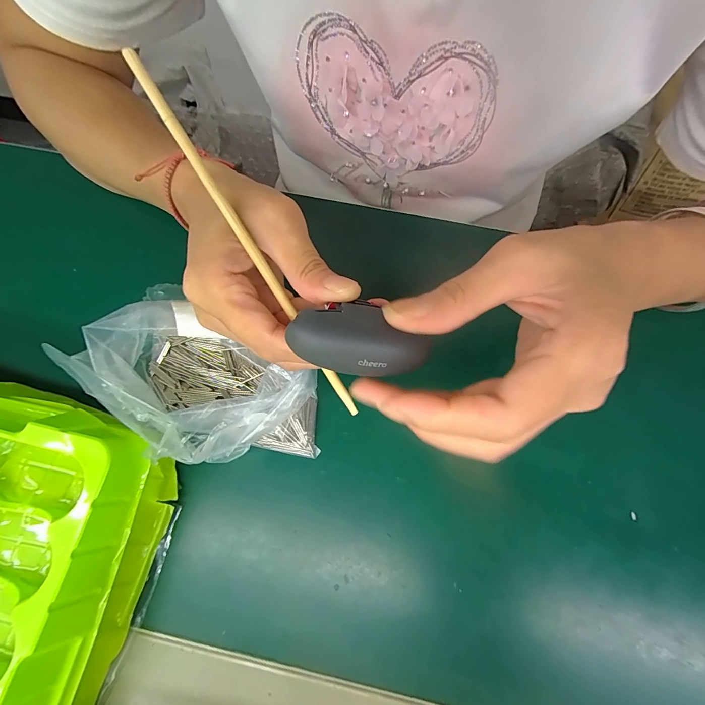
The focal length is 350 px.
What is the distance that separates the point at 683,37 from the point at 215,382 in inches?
12.33

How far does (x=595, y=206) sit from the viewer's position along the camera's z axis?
63.4cm

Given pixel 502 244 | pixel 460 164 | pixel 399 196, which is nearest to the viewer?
pixel 502 244

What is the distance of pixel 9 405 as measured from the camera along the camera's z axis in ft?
0.628

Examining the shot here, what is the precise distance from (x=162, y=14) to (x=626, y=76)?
0.305 m

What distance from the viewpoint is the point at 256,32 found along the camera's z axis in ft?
0.698

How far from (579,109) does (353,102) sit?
0.139 meters

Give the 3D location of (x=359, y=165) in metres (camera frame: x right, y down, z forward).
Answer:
(0.006, -0.152, 0.286)

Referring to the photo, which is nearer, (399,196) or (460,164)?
(460,164)

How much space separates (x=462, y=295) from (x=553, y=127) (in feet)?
0.537

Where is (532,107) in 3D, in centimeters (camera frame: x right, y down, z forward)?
(10.8, -14.8, 21.2)

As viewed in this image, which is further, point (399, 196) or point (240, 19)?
point (399, 196)

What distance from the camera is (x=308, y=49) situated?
0.217 meters

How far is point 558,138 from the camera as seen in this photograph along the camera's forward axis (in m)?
0.228

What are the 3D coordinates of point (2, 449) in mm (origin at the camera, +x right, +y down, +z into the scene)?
(-185, 51, 187)

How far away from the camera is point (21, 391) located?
210 mm

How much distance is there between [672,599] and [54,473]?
338 millimetres

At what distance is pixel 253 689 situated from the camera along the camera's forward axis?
184 mm

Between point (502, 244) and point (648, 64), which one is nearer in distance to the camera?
point (502, 244)

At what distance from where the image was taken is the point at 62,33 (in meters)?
0.227

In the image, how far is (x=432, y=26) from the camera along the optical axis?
0.185 meters

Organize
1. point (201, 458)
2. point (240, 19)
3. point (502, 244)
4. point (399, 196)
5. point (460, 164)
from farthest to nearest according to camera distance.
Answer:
point (399, 196) > point (460, 164) > point (240, 19) > point (201, 458) > point (502, 244)
